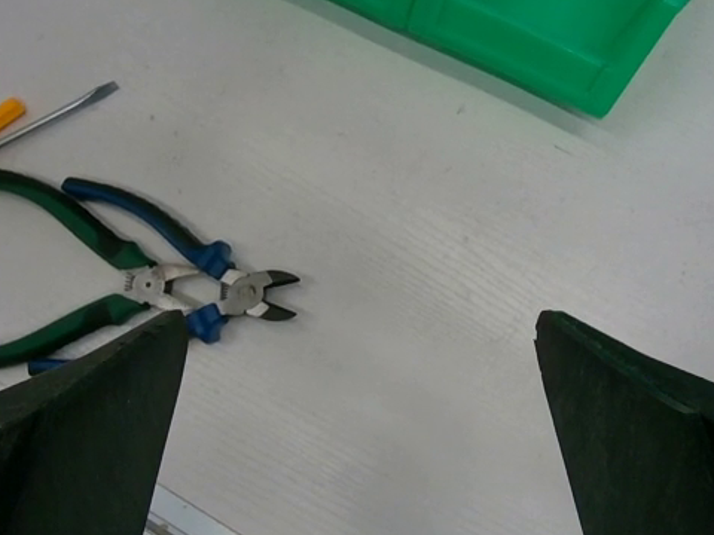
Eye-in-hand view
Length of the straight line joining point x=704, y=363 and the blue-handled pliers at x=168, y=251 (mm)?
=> 299 millimetres
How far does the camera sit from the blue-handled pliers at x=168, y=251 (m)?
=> 0.329 metres
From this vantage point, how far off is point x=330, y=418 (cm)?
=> 31.8 centimetres
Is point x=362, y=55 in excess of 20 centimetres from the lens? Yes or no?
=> yes
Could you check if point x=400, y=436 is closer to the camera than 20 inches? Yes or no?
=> yes
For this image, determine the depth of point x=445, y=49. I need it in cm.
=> 34.2 centimetres
